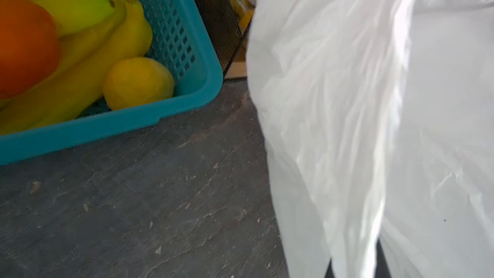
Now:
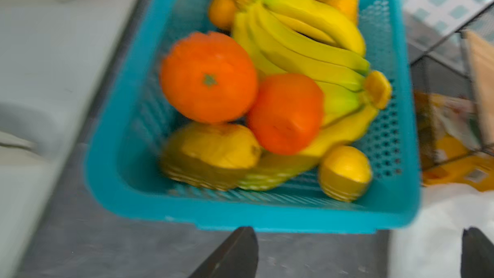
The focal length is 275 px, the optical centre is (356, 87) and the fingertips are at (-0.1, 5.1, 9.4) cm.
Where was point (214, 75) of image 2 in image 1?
out of view
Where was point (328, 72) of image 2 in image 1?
out of view
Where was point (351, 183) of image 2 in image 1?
[139, 92]
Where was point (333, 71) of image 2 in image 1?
out of view
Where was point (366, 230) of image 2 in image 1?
[150, 121]
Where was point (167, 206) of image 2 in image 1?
out of view
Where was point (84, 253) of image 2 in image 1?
out of view
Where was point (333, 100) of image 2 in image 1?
[71, 13]
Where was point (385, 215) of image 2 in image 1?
[173, 100]
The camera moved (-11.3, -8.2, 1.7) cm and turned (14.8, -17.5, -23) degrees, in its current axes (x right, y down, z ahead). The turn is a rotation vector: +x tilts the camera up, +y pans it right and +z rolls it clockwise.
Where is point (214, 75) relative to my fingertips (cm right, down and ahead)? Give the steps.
In image 1: out of view, so can't triangulate
Depth ≈ 19.9 cm
Right of the camera = (x − centre x) × depth ÷ focal length = (214 − 356) × 19.9 ÷ 275 = -10.3 cm
Down from the camera = (y − centre y) × depth ÷ focal length = (75 − 87) × 19.9 ÷ 275 = -0.9 cm
Offset = (right, down, depth) − fingertips = (-10.3, -0.9, 19.9) − (-0.1, 5.1, 9.4) = (-10.2, -6.0, 10.5) cm
Between the fingers? no
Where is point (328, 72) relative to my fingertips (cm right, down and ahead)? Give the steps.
In image 1: out of view, so can't triangulate
Depth ≈ 32.9 cm
Right of the camera = (x − centre x) × depth ÷ focal length = (328 − 356) × 32.9 ÷ 275 = -3.3 cm
Down from the camera = (y − centre y) × depth ÷ focal length = (72 − 87) × 32.9 ÷ 275 = -1.8 cm
Offset = (right, down, depth) − fingertips = (-3.3, -1.8, 32.9) − (-0.1, 5.1, 9.4) = (-3.2, -6.9, 23.5) cm
Between the fingers? no
